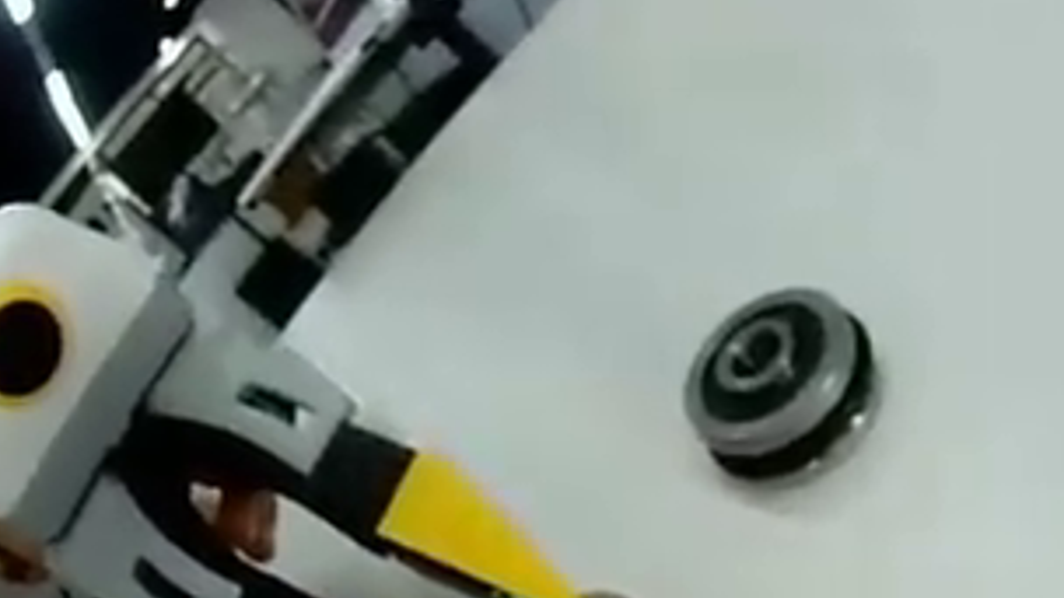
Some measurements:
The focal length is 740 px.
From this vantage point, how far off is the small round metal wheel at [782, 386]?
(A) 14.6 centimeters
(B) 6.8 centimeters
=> A
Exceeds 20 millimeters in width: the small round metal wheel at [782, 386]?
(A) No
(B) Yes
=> B
